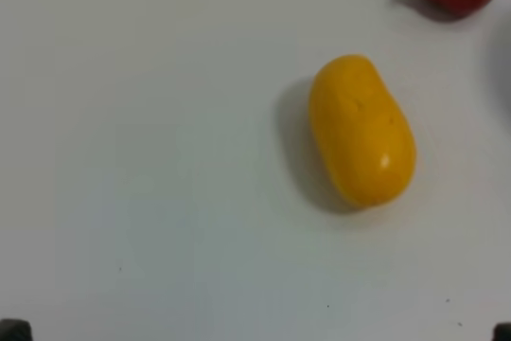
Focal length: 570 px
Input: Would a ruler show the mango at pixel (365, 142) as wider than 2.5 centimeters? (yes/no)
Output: yes
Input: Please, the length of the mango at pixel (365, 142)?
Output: Maybe 10.2 centimeters.
